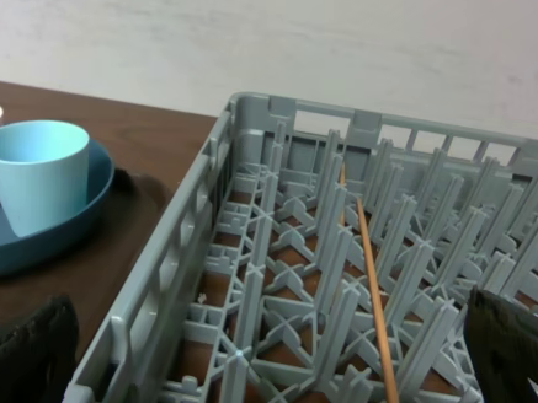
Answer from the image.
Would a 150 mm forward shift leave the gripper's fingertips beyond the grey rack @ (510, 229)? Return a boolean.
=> false
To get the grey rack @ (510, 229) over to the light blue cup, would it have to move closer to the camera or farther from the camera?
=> closer
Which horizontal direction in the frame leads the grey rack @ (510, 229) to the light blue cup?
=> left
